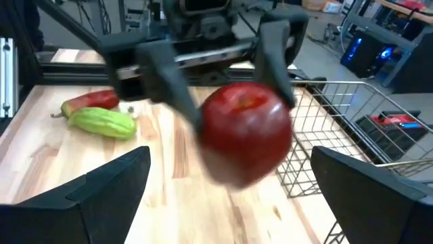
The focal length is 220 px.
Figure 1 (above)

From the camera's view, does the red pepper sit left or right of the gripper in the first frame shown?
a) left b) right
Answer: a) left
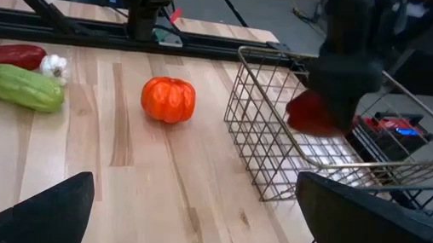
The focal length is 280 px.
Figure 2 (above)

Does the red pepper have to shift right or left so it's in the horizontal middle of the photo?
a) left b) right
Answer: b) right
